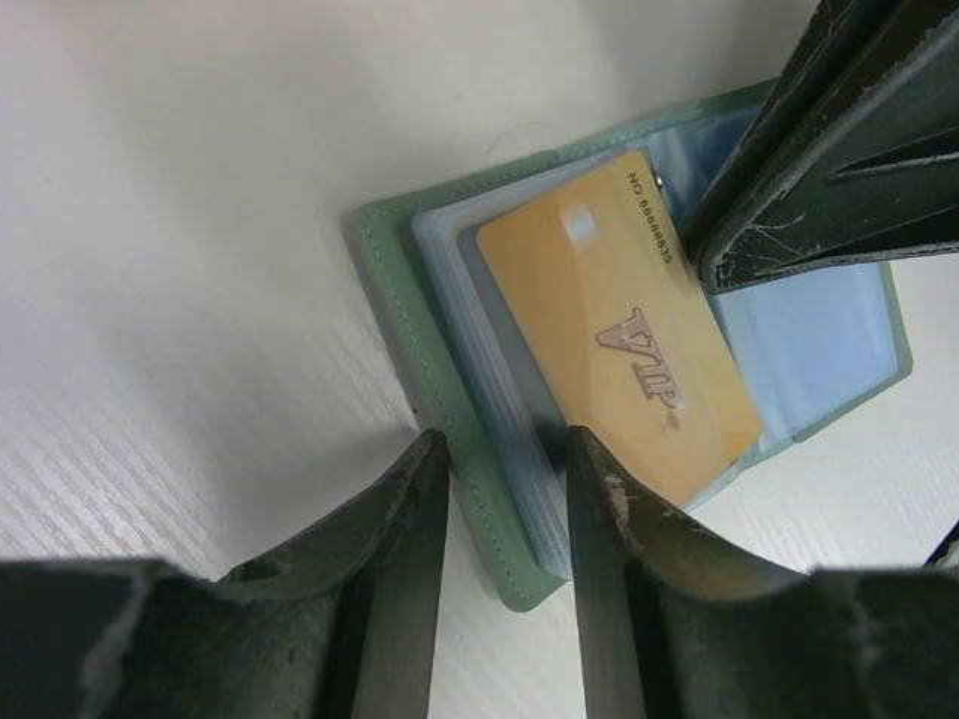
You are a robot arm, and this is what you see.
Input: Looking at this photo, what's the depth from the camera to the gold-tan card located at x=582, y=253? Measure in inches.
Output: Looks like 6.0 in.
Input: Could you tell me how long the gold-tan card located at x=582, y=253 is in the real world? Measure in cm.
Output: It's 8.3 cm long.
